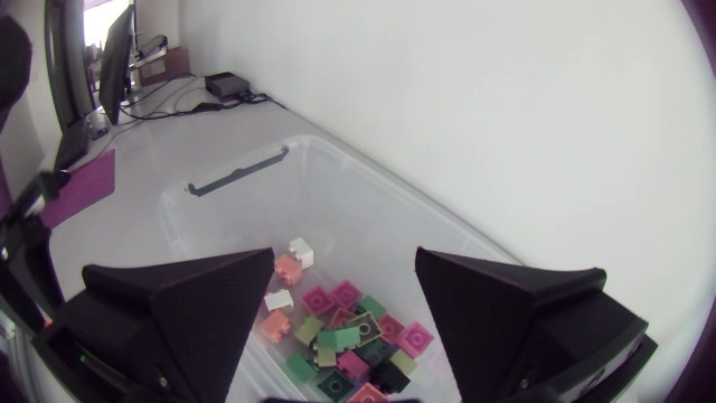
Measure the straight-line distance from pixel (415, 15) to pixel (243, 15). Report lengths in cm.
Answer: approximately 75.9 centimetres
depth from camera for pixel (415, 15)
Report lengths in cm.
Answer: approximately 37.7 centimetres
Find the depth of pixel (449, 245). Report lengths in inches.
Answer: approximately 8.1 inches
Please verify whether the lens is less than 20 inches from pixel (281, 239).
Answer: yes
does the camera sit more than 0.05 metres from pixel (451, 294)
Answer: yes
